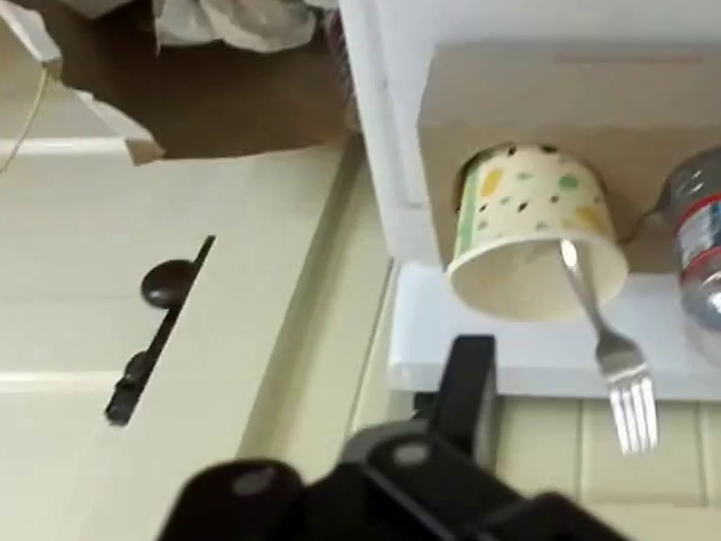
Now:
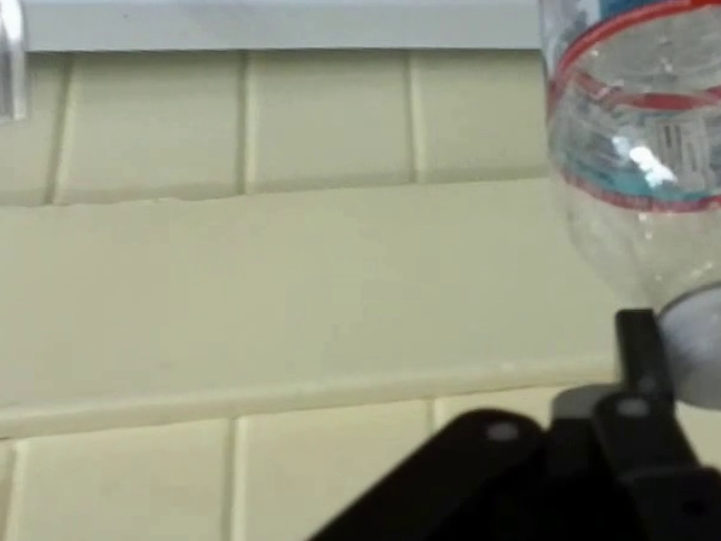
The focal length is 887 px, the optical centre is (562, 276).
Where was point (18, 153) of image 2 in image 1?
[556, 463]
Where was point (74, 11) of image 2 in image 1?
hidden
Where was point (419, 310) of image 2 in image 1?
out of view
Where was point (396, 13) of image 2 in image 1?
out of view
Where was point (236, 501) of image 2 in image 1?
out of view
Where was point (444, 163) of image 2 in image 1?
out of view
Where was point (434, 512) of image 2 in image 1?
on the gripper
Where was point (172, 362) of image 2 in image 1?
out of view
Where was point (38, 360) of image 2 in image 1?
out of view
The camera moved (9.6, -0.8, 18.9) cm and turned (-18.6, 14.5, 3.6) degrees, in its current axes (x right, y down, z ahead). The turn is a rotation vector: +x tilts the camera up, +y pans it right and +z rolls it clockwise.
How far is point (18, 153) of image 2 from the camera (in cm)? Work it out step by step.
Match in image 1: (556, 463)
Lens distortion: small
With the camera's turn undone = (556, 463) rotated by (18.6, -14.5, -3.6) degrees = (329, 179)
Disparity in x = 329 - 18 = 311 px
Pixels from centre = 329 - 562 = -233 px
Depth = (focal length × move right - pixels from centre × move ahead) / disparity = (887 × 9.6 - (-233) × 18.9) / 311 = (8515.2 - (-4403.7)) / 311 = 12918.9 / 311 = 41.5 cm
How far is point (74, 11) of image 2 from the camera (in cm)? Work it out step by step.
Match in image 1: hidden, so can't triangulate
Depth ≈ 39.5 cm
